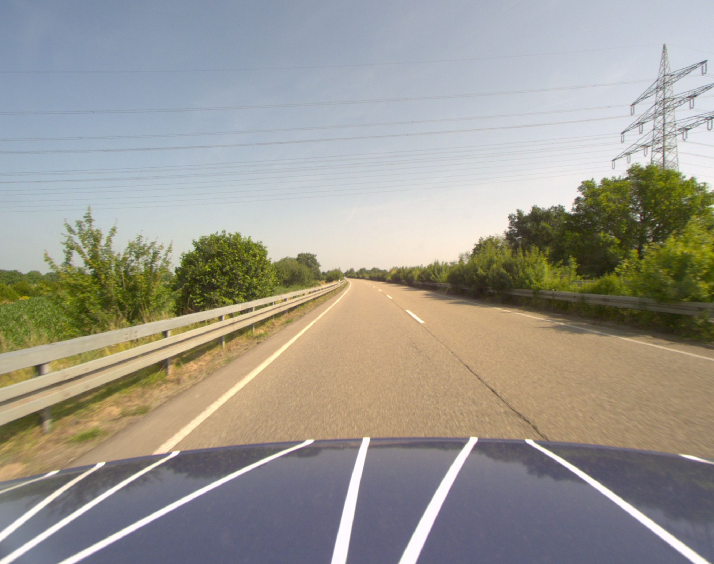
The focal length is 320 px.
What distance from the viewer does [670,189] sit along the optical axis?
37586 mm

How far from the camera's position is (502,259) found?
16.6 meters

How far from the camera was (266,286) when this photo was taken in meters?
14.3

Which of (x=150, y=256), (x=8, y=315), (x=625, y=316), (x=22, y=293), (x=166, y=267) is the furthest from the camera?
(x=22, y=293)

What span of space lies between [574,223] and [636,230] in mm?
9794

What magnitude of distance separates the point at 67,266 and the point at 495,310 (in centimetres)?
1501

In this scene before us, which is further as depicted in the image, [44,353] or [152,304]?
[44,353]

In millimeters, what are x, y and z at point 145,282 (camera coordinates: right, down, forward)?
(-6716, 33, 10325)

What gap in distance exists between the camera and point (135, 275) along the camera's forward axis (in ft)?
33.2

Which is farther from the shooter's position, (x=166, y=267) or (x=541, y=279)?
(x=541, y=279)

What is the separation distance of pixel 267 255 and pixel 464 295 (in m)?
13.8

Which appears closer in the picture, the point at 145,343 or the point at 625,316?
the point at 145,343

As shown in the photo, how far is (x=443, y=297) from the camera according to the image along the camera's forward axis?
70.5ft

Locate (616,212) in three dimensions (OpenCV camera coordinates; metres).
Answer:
(33.31, -8.90, 39.57)

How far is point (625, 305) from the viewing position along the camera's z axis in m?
8.32

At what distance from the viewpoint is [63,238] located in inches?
370

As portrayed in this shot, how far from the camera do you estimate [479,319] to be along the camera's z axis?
1110 centimetres

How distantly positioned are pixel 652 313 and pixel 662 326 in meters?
0.34

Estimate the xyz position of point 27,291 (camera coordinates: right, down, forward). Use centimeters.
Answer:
(-4874, 150, 4860)

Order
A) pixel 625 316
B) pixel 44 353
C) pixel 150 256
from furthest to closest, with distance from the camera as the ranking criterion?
pixel 44 353, pixel 150 256, pixel 625 316

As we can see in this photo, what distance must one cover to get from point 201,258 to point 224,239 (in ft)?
4.49

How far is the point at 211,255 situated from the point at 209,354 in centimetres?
702

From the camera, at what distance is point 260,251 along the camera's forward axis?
48.4 feet
